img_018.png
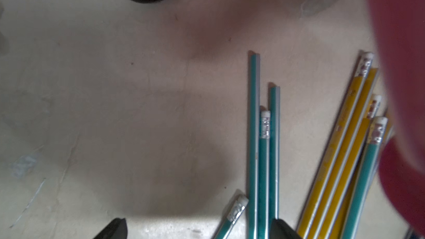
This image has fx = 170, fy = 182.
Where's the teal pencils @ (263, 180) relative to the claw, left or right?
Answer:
Pretty sure it's right.
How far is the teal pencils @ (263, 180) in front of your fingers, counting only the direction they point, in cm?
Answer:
3.6 centimeters along the approach axis.
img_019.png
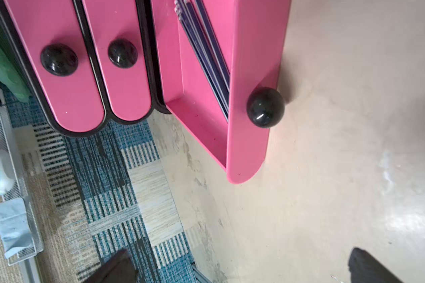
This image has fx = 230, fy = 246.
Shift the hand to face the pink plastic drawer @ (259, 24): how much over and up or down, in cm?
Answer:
That's 1.1 centimeters to the right and 8.3 centimeters up.
